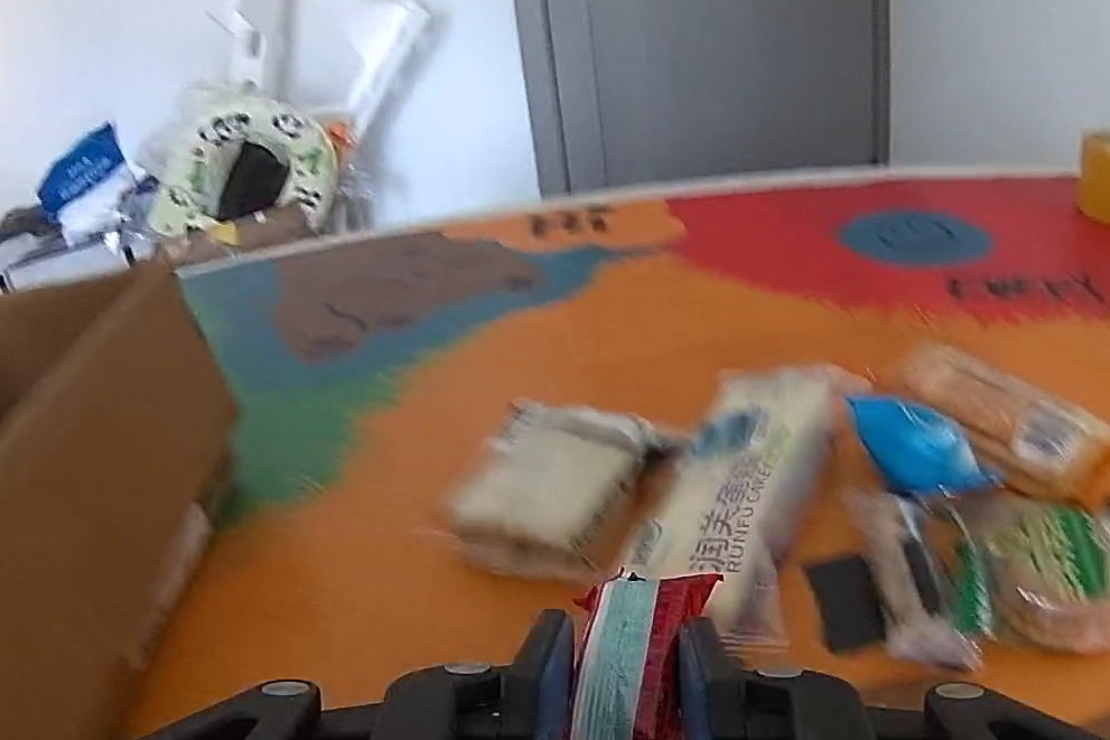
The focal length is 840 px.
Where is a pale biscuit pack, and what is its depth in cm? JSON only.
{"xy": [550, 484], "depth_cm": 27.0}
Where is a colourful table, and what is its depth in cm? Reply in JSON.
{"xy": [420, 590], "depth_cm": 27.2}
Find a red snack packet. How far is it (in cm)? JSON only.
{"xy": [632, 690], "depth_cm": 12.0}
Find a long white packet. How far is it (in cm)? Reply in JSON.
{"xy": [738, 496], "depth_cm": 25.4}
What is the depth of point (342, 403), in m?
0.376
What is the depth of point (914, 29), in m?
1.605
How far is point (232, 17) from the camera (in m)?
1.512
